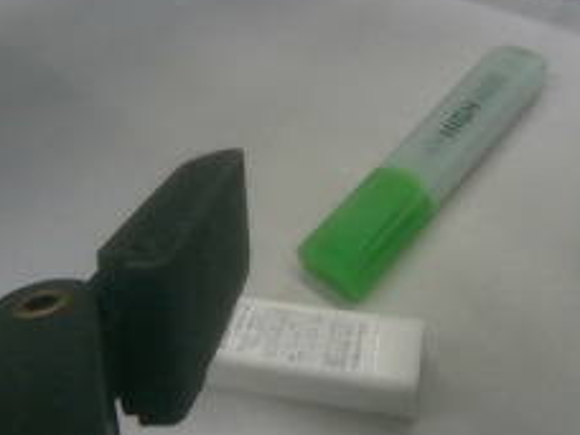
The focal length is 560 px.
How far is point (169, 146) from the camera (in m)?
0.22
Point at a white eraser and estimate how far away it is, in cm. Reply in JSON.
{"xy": [311, 354], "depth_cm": 13.4}
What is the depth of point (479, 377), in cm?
14.7
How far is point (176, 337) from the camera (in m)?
0.07
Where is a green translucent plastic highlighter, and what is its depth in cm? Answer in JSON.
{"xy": [347, 253], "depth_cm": 16.4}
